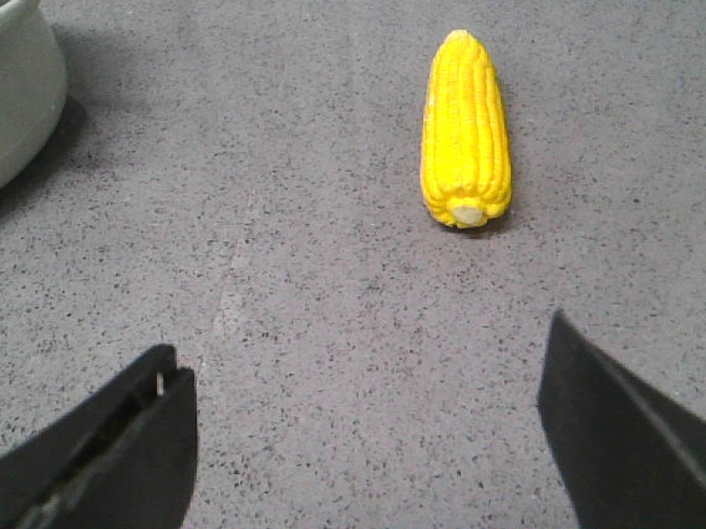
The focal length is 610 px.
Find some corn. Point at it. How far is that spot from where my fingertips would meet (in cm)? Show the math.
Where the fingertips would meet: at (368, 383), depth ≈ 11.7 cm
Corn: at (465, 162), depth ≈ 33.9 cm
Ahead = object depth − fingertip depth = 33.9 − 11.7 = 22.2 cm
Right of the fingertips ≈ 5.9 cm
Down from the fingertips ≈ -6.1 cm
Distance = √(ahead² + right² + down²) = √(22.2² + 5.9² + (-6.1)²) = 23.8 cm
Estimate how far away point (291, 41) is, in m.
0.511
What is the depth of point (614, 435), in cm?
8.7
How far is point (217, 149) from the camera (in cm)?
42.3
